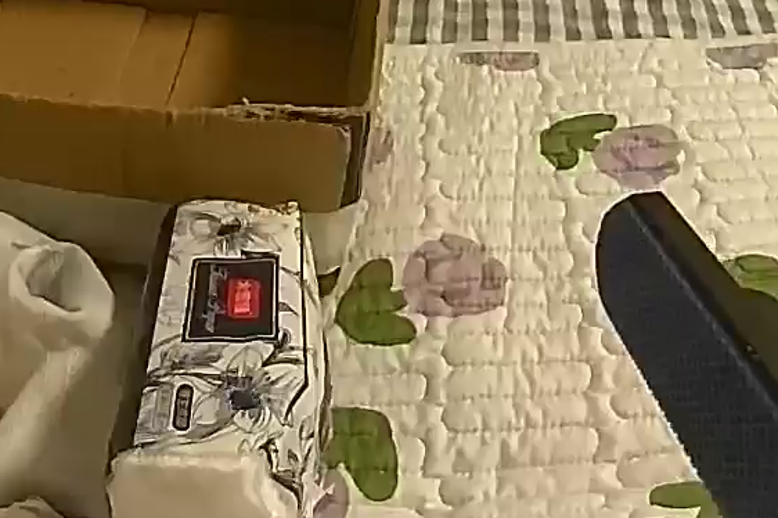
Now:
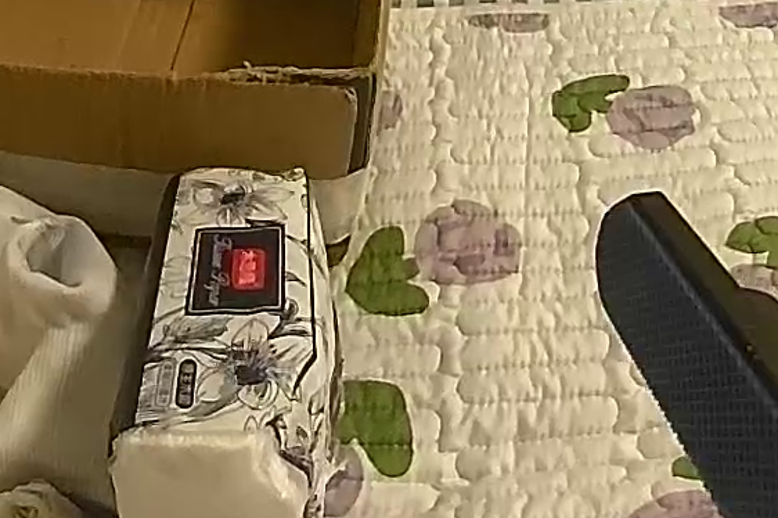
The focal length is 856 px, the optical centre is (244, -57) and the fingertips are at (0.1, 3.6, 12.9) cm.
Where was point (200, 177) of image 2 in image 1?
[197, 209]
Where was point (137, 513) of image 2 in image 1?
out of view
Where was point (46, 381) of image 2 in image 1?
[44, 402]
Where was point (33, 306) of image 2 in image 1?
[33, 330]
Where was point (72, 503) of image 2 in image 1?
out of view
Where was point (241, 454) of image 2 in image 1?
[235, 476]
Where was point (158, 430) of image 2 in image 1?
[155, 451]
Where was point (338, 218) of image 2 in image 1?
[329, 250]
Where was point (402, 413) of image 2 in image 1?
[388, 440]
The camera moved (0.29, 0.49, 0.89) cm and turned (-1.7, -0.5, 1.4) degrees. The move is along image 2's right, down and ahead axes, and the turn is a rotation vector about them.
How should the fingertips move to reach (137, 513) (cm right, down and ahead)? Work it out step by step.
In image 1: out of view, so can't triangulate
Depth by eye ~ 17.7 cm
Right of the camera ~ -2.6 cm
Down from the camera ~ 14.2 cm
Offset = (right, down, depth) - fingertips = (-2.6, 14.2, 17.7) - (0.1, 3.6, 12.9) = (-2.7, 10.6, 4.8) cm
Is that point where the fingertips would close? no
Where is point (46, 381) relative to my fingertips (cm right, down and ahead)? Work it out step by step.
In image 1: (44, 402)
Lens distortion: too large to triangulate
Depth by eye ~ 23.2 cm
Right of the camera ~ -6.0 cm
Down from the camera ~ 13.4 cm
Offset = (right, down, depth) - fingertips = (-6.0, 13.4, 23.2) - (0.1, 3.6, 12.9) = (-6.1, 9.8, 10.3) cm
Is that point where the fingertips would close? no
